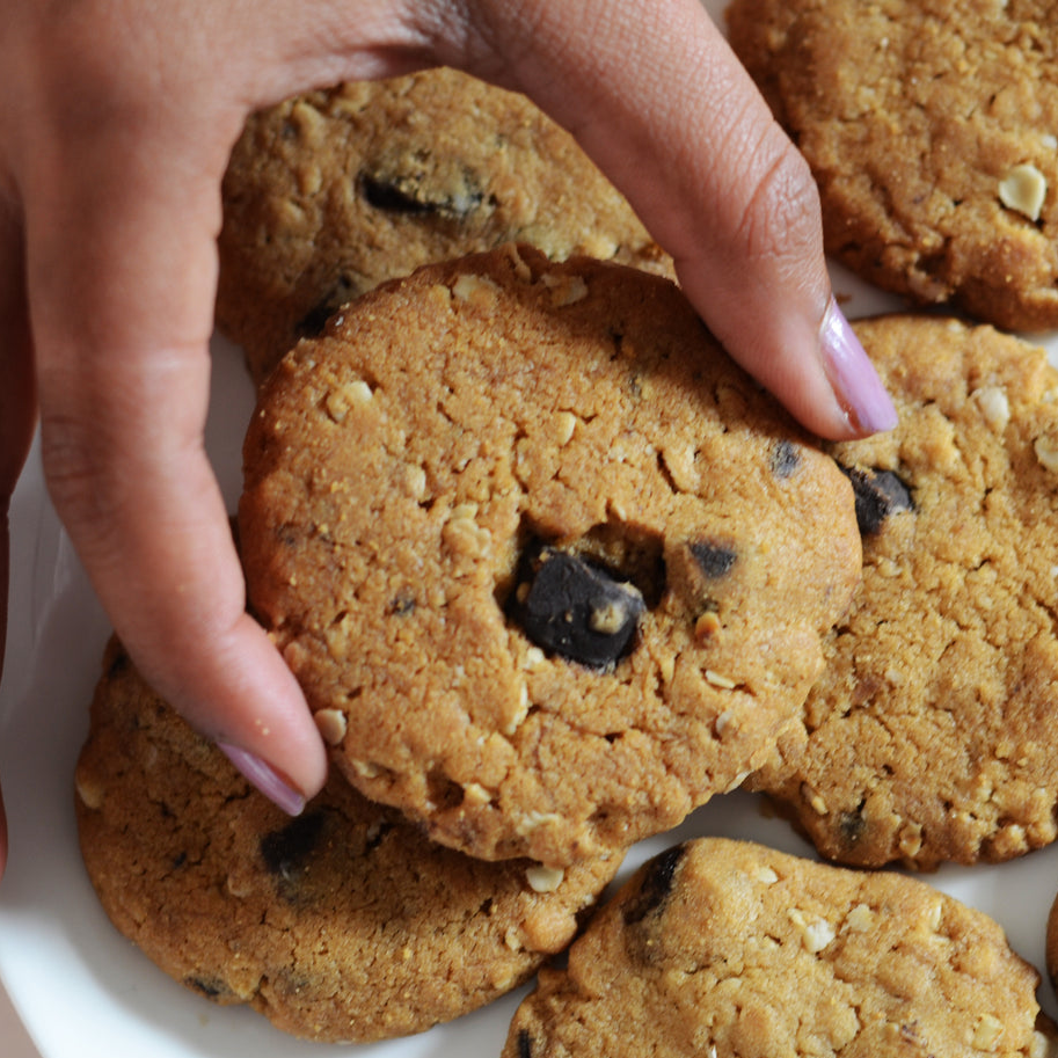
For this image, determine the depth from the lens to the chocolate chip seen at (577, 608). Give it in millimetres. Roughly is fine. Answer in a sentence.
From where the picture was taken, the chocolate chip seen at (577, 608) is about 170 mm away.
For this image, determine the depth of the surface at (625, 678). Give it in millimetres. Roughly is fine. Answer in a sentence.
From where the picture was taken, the surface at (625, 678) is about 172 mm away.
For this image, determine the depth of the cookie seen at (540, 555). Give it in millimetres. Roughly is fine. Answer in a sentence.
From where the picture was taken, the cookie seen at (540, 555) is about 172 mm away.
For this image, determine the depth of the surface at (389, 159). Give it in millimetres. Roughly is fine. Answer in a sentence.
From where the picture was taken, the surface at (389, 159) is about 198 mm away.
